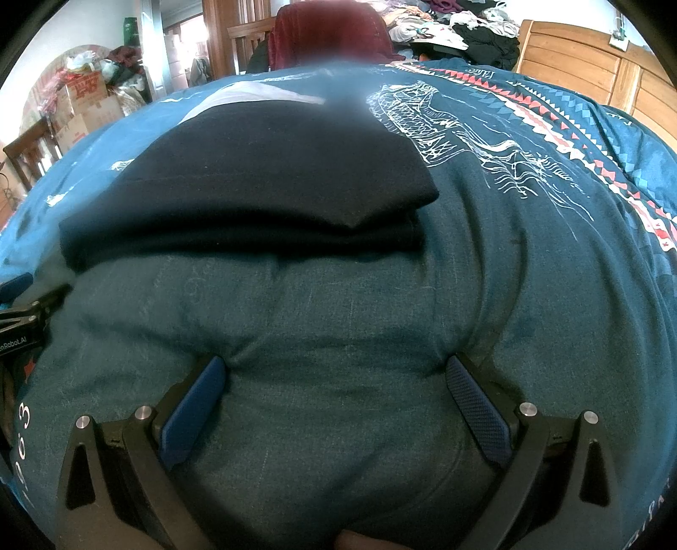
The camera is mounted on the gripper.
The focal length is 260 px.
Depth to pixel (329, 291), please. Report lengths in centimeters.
10.2 cm

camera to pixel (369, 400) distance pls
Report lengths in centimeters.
8.0 cm

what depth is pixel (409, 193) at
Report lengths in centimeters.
10.3 cm

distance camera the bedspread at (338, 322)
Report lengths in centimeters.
9.4 cm

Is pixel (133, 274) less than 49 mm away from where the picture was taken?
nope

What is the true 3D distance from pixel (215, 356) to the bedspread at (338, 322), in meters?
0.049 m

